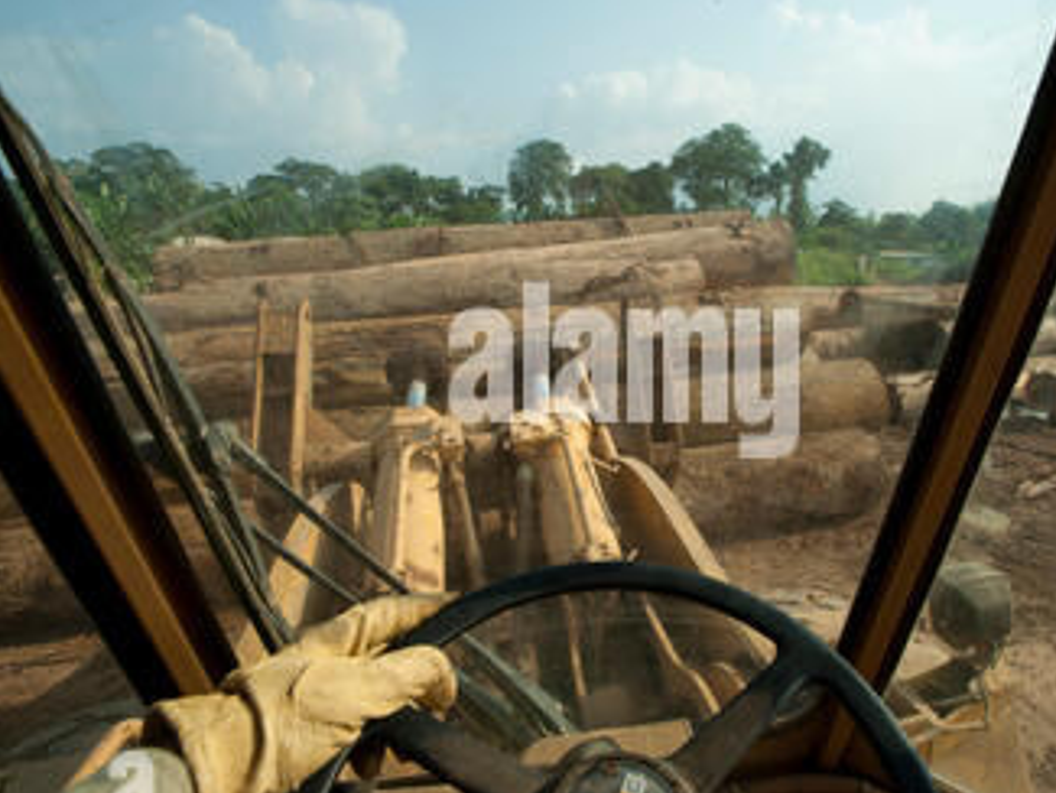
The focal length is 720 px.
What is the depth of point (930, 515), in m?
0.571
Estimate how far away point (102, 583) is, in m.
0.523
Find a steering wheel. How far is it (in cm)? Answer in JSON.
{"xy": [612, 778], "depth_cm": 49.6}
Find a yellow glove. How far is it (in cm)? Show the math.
Location: (300, 713)
Edges: (196, 784), (443, 602)
Size in pixels = √((443 - 196)² + (784 - 602)²) = 307 px
Actual size ≈ 21.4 cm
Distance from the camera = focal length · actual size / size in pixels = 720 · 21.4 / 307 = 50.2 cm
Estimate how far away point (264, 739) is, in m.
0.487
